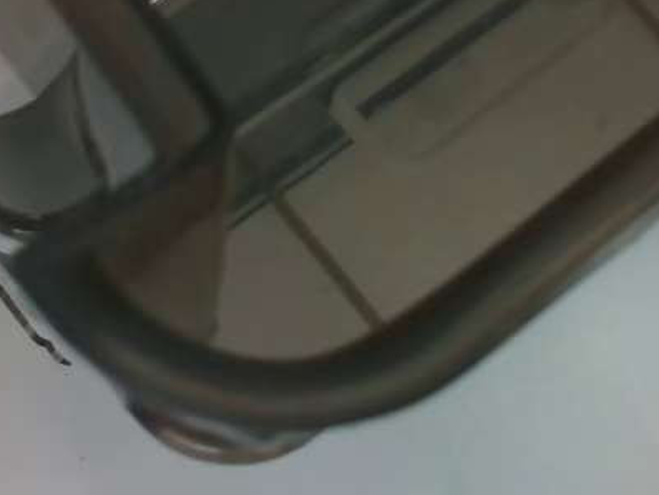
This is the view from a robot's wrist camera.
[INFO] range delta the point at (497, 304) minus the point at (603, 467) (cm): -27.6
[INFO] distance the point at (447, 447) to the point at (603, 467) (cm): 5.1
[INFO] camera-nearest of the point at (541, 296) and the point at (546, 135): point at (541, 296)
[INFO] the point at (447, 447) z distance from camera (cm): 33.7
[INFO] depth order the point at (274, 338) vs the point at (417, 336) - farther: point at (274, 338)
